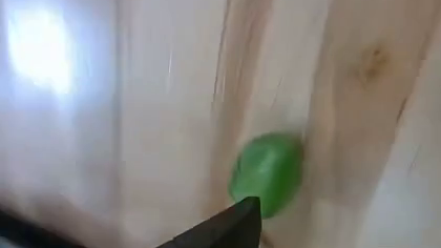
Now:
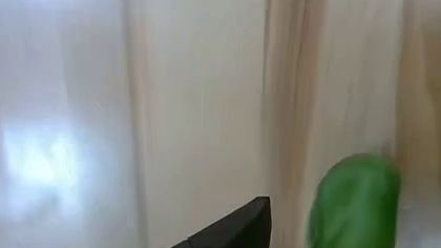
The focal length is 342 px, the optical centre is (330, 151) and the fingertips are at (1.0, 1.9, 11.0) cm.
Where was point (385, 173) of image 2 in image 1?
[286, 152]
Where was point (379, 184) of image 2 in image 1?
[280, 158]
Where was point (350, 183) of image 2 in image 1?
[261, 153]
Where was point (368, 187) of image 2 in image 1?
[272, 159]
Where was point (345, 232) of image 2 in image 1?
[253, 185]
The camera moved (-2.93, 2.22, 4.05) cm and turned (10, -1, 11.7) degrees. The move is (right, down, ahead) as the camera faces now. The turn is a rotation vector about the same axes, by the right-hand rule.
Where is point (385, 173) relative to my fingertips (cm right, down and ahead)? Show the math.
Same point in image 1: (286, 152)
Lens distortion: small
Corrected for the turn = (286, 152) rotated by (-10, 1, -11.7) degrees = (299, 220)
Disparity in x = 299 − 385 = -86 px
Pixels from centre = 299 − 330 = -31 px
Depth = (focal length × move right − pixels from centre × move ahead) / disparity = (342 × (-2.93) − (-31) × 4.05) / (-86) = (-1002.06 − (-125.55)) / (-86) = -876.51 / (-86) = 10.2 cm
Right of the camera = (x − centre x) × depth / focal length = (385 − 330) × 10.2 / 342 = 1.6 cm
Down from the camera = (y − centre y) × depth / focal length = (173 − 151) × 10.2 / 342 = 0.7 cm
From the fingertips = (right, down, depth) − fingertips = (1.6, 0.7, 10.2) − (1.0, 1.9, 11.0) = (0.6, -1.2, -0.8) cm
If I closed now, would that point be between the fingertips? maybe
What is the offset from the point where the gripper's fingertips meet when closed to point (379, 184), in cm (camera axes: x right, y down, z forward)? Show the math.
Same point in image 1: (280, 158)
Lens distortion: small
Corrected for the turn = (280, 158) rotated by (-10, 1, -11.7) degrees = (294, 228)
Disparity in x = 294 − 379 = -85 px
Pixels from centre = 294 − 330 = -36 px
Depth = (focal length × move right − pixels from centre × move ahead) / disparity = (342 × (-2.93) − (-36) × 4.05) / (-85) = (-1002.06 − (-145.8)) / (-85) = -856.26 / (-85) = 10.1 cm
Right of the camera = (x − centre x) × depth / focal length = (379 − 330) × 10.1 / 342 = 1.4 cm
Down from the camera = (y − centre y) × depth / focal length = (184 − 151) × 10.1 / 342 = 1.0 cm
From the fingertips = (right, down, depth) − fingertips = (1.4, 1.0, 10.1) − (1.0, 1.9, 11.0) = (0.4, -0.9, -0.9) cm
If I closed now, would that point be between the fingertips? maybe
